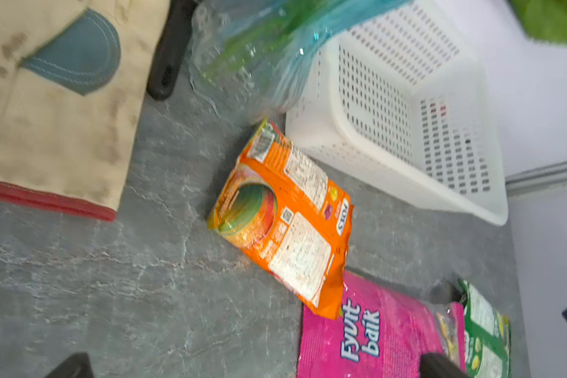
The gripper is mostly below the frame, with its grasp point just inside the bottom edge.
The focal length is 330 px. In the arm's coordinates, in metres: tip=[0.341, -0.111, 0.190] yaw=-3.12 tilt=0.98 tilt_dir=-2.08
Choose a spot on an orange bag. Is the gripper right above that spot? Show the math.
Orange bag: pixel (281, 213)
Spot straight below the gripper: (96, 334)
Gap right in the picture ≈ 0.142 m
Gap up in the picture ≈ 0.092 m
Picture right, in the arm's axes = (cos(yaw), sin(yaw)) = (cos(-3.12), sin(-3.12)) = (-1.000, -0.022)
Picture up, in the arm's axes = (-sin(yaw), cos(yaw)) = (0.022, -1.000)
Move = gap right × picture right + gap up × picture up = 0.142 × (-1.000, -0.022) + 0.092 × (0.022, -1.000) = (-0.140, -0.095) m
Target = tip + move = (0.341, -0.111) + (-0.140, -0.095) = (0.201, -0.206) m
Distance to move = √((-0.140)² + (-0.095)²) = 0.169 m
Lined up (within 0.02 m)? 0.169 ≥ 0.02, so no
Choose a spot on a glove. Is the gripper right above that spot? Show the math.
Glove: pixel (10, 122)
Spot straight below the gripper: (96, 334)
Gap right in the picture ≈ -0.072 m
Gap up in the picture ≈ 0.122 m
Picture right, in the arm's axes = (cos(yaw), sin(yaw)) = (cos(-3.12), sin(-3.12)) = (-1.000, -0.022)
Picture up, in the arm's axes = (-sin(yaw), cos(yaw)) = (0.022, -1.000)
Move = gap right × picture right + gap up × picture up = -0.072 × (-1.000, -0.022) + 0.122 × (0.022, -1.000) = (0.075, -0.120) m
Target = tip + move = (0.341, -0.111) + (0.075, -0.120) = (0.416, -0.231) m
Distance to move = √(0.075² + (-0.120)²) = 0.142 m
Lined up (within 0.02 m)? 0.142 ≥ 0.02, so no
